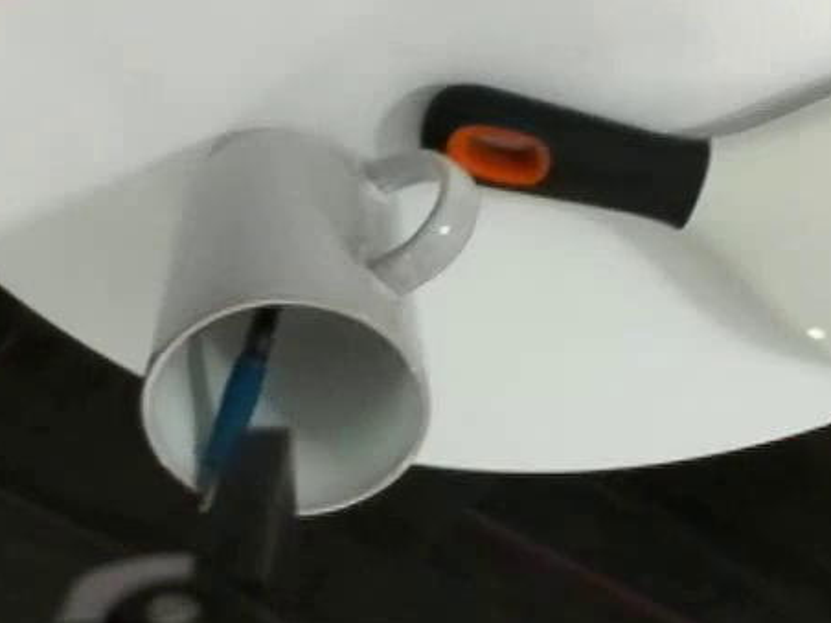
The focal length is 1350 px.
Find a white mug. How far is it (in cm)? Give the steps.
Location: (285, 237)
Endpoints: (168, 286), (417, 344)
Size in pixels = sqrt((417 - 168)**2 + (344 - 286)**2) = 256 px
True size ~ 7.9 cm
Depth = focal length * true size / size in pixels = 1350 * 7.9 / 256 = 41.7 cm
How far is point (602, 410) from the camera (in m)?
0.609
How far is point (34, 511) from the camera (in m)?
1.586
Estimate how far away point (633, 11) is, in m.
0.484
